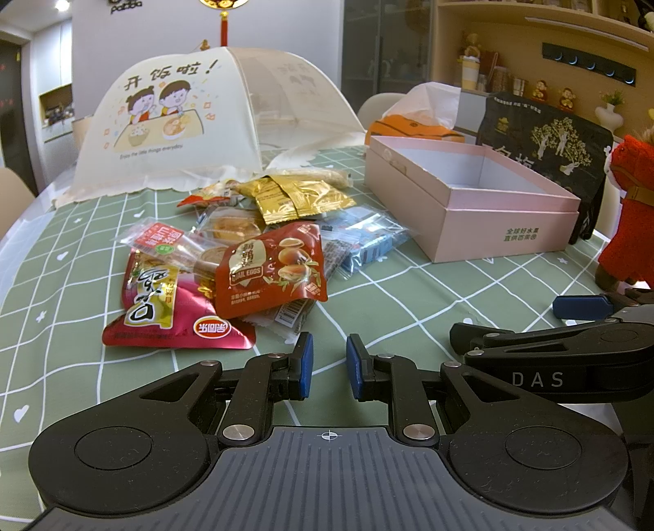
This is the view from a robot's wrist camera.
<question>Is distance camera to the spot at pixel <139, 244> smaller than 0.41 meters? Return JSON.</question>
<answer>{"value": true}</answer>
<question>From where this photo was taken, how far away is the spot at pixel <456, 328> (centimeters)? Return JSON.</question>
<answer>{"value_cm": 16.5}</answer>
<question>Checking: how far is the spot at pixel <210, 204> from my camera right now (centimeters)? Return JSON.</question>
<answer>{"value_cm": 29.3}</answer>
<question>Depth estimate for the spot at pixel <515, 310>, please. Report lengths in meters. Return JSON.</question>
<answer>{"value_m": 0.198}</answer>
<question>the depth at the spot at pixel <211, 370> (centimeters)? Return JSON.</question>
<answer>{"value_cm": 8.6}</answer>
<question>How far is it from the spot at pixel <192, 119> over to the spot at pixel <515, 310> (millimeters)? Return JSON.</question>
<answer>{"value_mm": 468}</answer>
